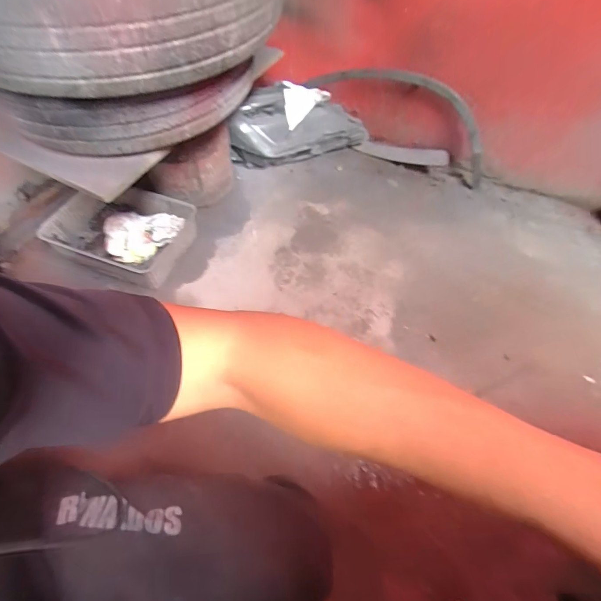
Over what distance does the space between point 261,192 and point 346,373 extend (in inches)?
39.06

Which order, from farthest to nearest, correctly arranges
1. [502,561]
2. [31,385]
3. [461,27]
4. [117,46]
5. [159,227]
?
[461,27] → [159,227] → [502,561] → [117,46] → [31,385]

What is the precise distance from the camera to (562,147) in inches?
41.69

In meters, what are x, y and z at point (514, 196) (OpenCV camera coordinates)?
(0.733, -0.358, 1.158)

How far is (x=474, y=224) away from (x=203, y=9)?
961 millimetres

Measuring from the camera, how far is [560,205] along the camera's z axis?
1.135 metres

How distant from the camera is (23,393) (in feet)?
0.542

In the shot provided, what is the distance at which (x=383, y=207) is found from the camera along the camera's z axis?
111.7 cm

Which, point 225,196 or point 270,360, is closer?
point 270,360

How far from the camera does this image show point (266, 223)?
3.421ft

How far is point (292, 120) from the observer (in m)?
1.083

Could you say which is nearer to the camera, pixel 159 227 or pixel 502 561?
pixel 502 561

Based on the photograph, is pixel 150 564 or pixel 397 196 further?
pixel 397 196

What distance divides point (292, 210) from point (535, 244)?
2.472 feet

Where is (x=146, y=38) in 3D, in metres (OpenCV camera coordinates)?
(-0.225, -0.381, 0.467)

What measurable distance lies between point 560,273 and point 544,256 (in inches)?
2.52

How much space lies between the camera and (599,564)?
0.150 metres

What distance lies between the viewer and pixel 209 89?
0.647 meters

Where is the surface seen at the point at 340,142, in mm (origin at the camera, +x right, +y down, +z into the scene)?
(142, -564, 1177)

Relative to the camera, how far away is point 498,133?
3.617 feet

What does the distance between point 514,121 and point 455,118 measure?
0.574 feet

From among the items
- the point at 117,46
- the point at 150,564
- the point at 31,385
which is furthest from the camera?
the point at 117,46

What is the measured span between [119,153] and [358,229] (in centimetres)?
68.0
